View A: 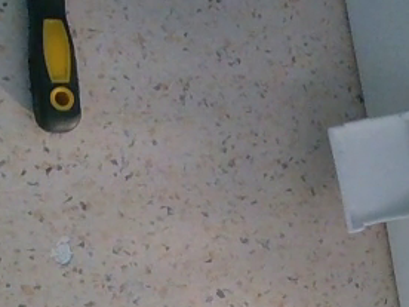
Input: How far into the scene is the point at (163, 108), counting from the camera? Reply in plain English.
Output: Somewhere near 24.4 centimeters.
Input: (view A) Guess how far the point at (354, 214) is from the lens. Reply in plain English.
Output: Around 25.3 centimeters.
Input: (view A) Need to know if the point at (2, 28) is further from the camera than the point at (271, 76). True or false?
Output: false
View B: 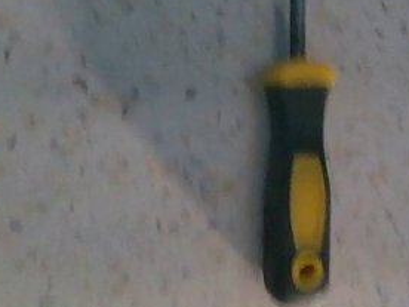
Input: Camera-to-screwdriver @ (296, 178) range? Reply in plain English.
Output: Its depth is about 13.7 centimeters.
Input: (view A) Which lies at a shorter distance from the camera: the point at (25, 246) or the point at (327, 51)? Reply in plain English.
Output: the point at (25, 246)
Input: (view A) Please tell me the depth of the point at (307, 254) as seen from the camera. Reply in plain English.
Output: 27.7 centimeters or so.
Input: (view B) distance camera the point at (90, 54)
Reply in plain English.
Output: It's about 13.7 centimeters away.
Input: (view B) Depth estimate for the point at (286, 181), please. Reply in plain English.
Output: I'd estimate 13.7 centimeters.
